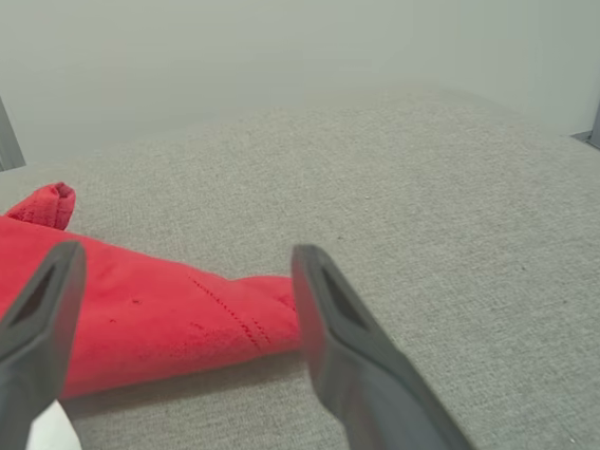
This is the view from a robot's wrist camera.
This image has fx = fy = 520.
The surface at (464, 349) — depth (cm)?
24.5 centimeters
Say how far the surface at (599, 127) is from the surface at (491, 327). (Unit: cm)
91.8 centimeters
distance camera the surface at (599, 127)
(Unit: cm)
104.0 centimeters
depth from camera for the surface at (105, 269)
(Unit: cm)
22.3 centimeters
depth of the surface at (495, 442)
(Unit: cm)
21.1 centimeters
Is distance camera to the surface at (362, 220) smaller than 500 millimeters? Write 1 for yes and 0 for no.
1
